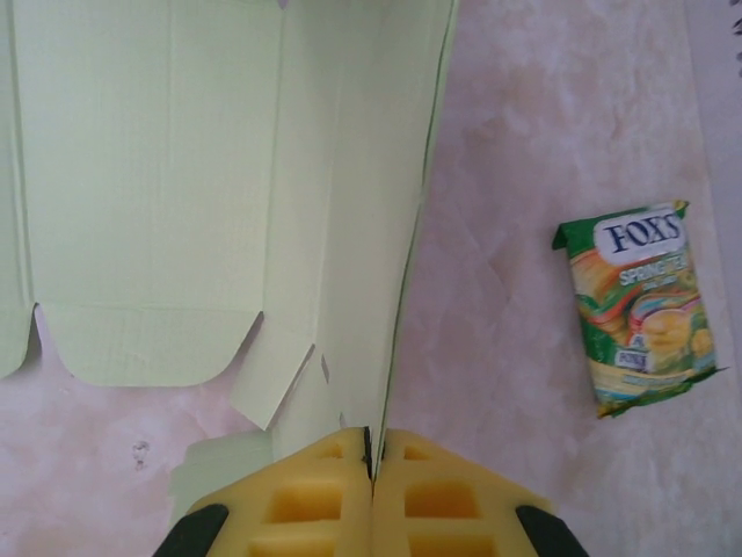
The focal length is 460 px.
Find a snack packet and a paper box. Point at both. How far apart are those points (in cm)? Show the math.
Snack packet: pixel (647, 339), depth ~ 32.7 cm
Paper box: pixel (215, 161), depth ~ 22.0 cm
Gap in the image plane ~ 29.3 cm
Depth gap = 32.7 - 22.0 = 10.7 cm
Distance = sqrt(gap in the image plane**2 + depth gap**2) = sqrt(29.3**2 + 10.7**2) = 31.2 cm
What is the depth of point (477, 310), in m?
0.303
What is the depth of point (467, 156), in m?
0.307
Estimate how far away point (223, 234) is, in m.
0.227
